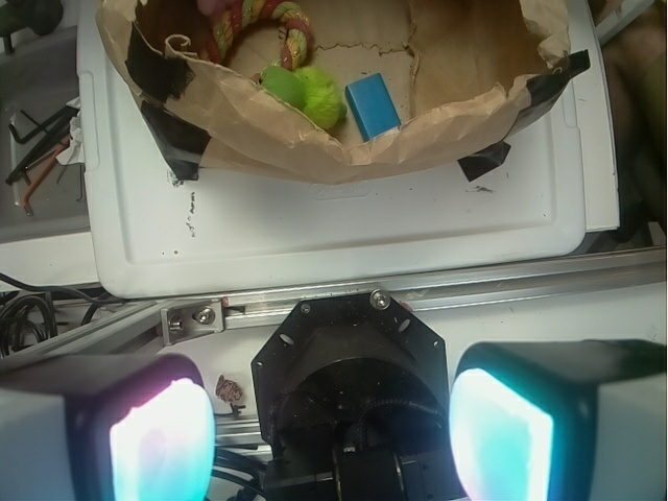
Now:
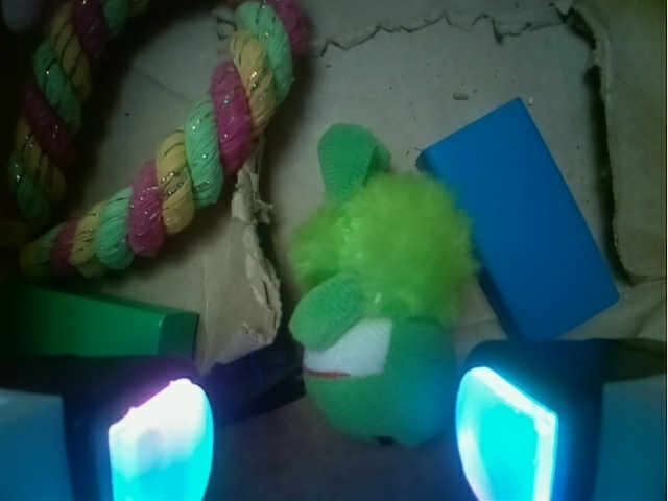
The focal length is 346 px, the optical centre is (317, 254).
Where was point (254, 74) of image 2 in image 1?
[295, 52]
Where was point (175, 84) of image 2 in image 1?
[260, 51]
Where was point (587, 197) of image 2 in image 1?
[404, 113]
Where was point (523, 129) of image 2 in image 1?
[380, 84]
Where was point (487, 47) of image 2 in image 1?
[375, 56]
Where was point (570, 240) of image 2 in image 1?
[391, 121]
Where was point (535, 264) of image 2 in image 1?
[379, 128]
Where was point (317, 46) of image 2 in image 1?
[314, 47]
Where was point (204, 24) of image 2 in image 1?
[273, 32]
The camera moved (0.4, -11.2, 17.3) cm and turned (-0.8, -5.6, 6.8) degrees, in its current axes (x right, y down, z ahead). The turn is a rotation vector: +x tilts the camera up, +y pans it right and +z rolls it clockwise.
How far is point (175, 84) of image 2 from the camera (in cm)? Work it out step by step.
Match in image 1: (260, 51)
Lens distortion: small
Corrected for the turn = (260, 51) rotated by (0.8, 5.6, -6.8) degrees = (270, 54)
Disparity in x = 270 − 175 = 95 px
Pixels from centre = 270 − 317 = -47 px
Depth = (focal length × move right − pixels from centre × move ahead) ÷ disparity = (346 × 0.4 − (-47) × 17.3) ÷ 95 = (138.4 − (-813.1)) ÷ 95 = 951.5 ÷ 95 = 10.0 cm
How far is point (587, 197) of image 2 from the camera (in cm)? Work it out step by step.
Match in image 1: (404, 113)
Lens distortion: too large to triangulate
Estimated depth ≈ 9.5 cm
